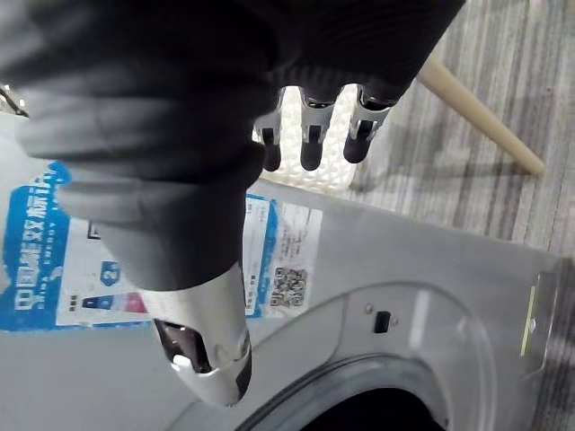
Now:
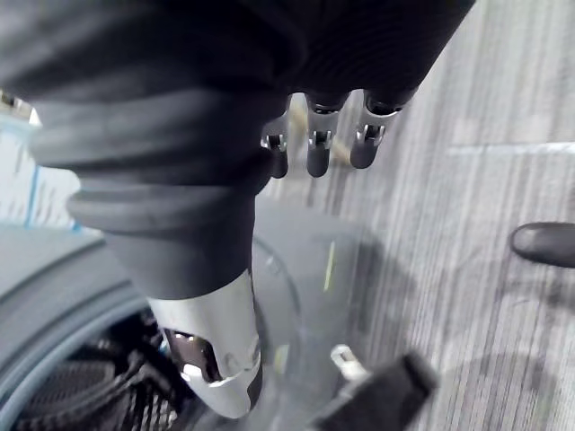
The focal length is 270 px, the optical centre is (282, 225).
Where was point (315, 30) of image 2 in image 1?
on the gripper
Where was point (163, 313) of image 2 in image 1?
on the gripper
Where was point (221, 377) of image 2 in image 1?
on the gripper
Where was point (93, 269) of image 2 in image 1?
[266, 365]
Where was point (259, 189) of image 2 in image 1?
on the gripper
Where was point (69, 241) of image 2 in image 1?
hidden
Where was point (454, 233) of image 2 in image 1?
out of view
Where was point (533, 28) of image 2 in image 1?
out of view
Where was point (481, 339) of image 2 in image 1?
out of view
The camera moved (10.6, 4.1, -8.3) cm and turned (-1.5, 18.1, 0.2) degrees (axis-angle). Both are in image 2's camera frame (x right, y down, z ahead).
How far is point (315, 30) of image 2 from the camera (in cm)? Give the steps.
Match in image 1: it moves with the camera, so can't triangulate
Estimated depth ≈ 5.5 cm
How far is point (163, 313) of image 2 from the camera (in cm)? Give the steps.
Match in image 1: it moves with the camera, so can't triangulate
Estimated depth ≈ 6.4 cm
